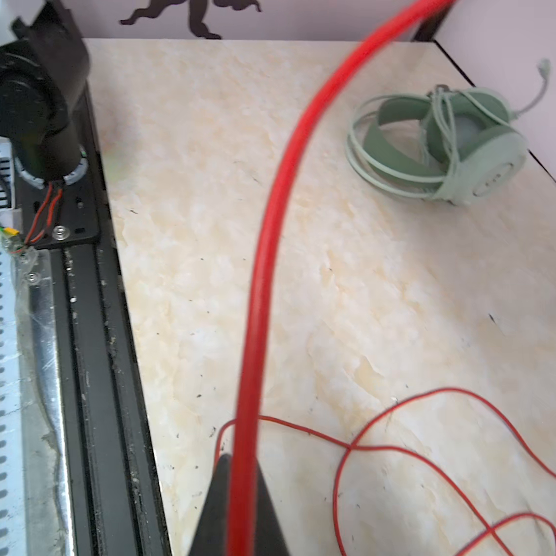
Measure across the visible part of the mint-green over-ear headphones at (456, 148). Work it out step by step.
Physical size ~ 16.5 cm
Opposite edges: (442, 85), (468, 202)
Apparent size = sqrt((468 - 442)**2 + (202 - 85)**2) = 120 px
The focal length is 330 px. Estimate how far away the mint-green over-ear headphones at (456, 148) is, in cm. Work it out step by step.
Distance from the camera = focal length * physical size / apparent size = 330 * 16.5 / 120 = 45.4 cm
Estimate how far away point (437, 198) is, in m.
0.45
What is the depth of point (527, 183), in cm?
53.8
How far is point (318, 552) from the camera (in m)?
0.27
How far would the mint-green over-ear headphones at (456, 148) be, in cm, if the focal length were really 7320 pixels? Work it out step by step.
Distance from the camera = focal length * physical size / apparent size = 7320 * 16.5 / 120 = 1006.5 cm
